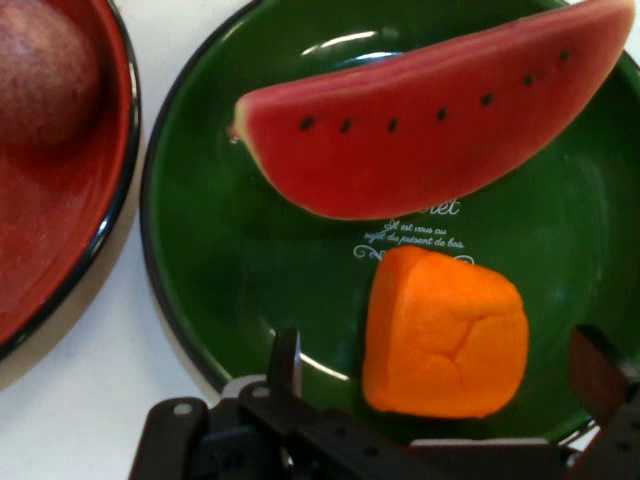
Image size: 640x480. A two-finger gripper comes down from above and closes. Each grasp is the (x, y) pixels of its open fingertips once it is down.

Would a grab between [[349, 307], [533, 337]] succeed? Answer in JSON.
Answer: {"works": true}

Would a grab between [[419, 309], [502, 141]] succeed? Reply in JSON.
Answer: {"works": false, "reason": "finger_hits_object"}

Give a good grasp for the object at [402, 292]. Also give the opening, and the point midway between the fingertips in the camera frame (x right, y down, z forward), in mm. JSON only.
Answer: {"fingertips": [[342, 324], [537, 346]], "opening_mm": 75, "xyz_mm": [46, 37, 235]}

